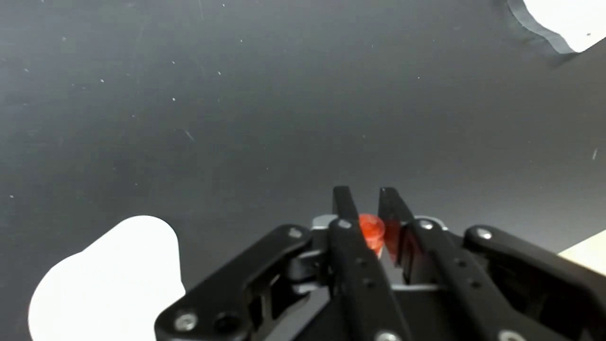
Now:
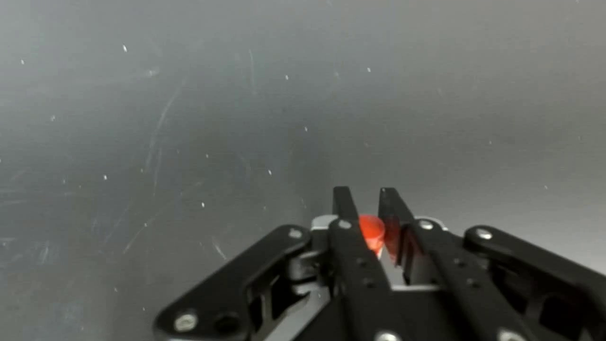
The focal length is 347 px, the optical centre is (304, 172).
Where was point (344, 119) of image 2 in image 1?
[266, 32]
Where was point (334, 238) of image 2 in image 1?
on the gripper
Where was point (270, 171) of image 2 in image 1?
[219, 73]
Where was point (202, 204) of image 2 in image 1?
[173, 100]
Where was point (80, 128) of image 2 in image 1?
[82, 44]
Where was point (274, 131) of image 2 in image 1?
[218, 43]
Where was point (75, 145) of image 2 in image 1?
[79, 57]
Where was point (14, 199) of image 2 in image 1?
[37, 100]
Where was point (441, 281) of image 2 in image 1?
on the gripper
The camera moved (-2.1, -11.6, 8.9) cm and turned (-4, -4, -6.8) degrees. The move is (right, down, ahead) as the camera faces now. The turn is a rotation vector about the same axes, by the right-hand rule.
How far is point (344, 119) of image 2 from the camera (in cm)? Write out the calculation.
In image 1: (266, 32)
Lens distortion: small
With the camera's turn undone = (266, 32) rotated by (4, 4, 6.8) degrees = (308, 1)
Parallax in y = 1 - 119 = -118 px
Pixels from centre = 1 - 172 = -171 px
Depth = (focal length · move down - pixels from centre · move ahead) / parallax = (347 · (-11.6) - (-171) · 8.9) / (-118) = (-4025.2 - (-1521.9)) / (-118) = -2503.3 / (-118) = 21.2 cm
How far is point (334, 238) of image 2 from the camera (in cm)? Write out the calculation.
In image 1: it moves with the camera, so can't triangulate
Estimated depth ≈ 11.7 cm
